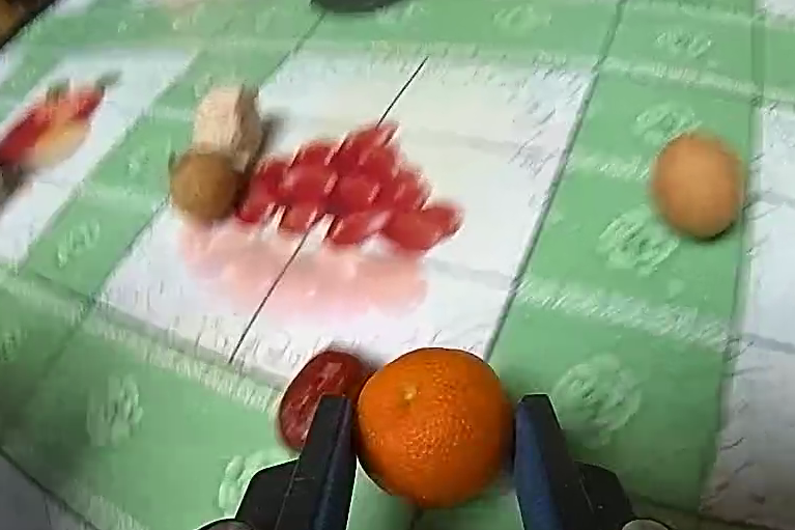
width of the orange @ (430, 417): 2.8cm.
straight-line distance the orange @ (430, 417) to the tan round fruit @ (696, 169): 9.3cm.
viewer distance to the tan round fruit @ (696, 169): 15.0cm.
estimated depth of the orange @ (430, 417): 10.9cm.
